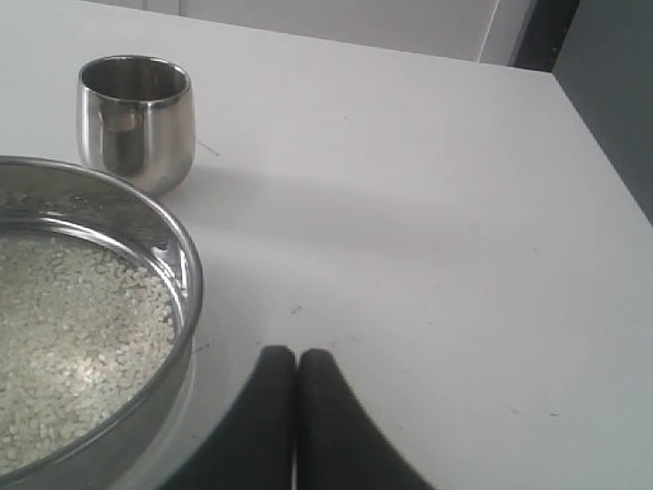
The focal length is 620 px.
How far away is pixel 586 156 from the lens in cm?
58.4

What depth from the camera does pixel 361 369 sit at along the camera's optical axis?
0.33m

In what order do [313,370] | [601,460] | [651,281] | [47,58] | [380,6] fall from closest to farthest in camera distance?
[313,370]
[601,460]
[651,281]
[47,58]
[380,6]

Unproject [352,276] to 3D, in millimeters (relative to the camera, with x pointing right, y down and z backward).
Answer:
(16, 20, -392)

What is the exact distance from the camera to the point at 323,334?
1.143ft

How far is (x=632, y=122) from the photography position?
1034 mm

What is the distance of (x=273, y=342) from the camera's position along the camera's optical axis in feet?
1.11

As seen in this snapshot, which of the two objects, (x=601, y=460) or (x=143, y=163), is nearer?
(x=601, y=460)

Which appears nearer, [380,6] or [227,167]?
[227,167]

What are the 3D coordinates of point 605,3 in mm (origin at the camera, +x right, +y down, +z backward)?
(416, -362, -954)

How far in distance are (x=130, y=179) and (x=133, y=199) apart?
50mm

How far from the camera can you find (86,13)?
0.68 meters

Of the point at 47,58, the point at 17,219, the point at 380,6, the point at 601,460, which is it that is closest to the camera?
the point at 601,460

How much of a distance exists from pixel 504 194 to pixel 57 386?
359 millimetres

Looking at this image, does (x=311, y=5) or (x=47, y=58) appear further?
(x=311, y=5)

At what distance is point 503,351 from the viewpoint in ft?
1.19

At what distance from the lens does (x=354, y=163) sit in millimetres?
505

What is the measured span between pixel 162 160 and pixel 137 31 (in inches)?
13.18

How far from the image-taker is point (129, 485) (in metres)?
0.26

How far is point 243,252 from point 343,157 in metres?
0.15

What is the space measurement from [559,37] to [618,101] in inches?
5.47

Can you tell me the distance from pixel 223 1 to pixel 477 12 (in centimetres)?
45.1

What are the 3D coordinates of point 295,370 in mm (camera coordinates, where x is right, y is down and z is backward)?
(-5, 21, -107)
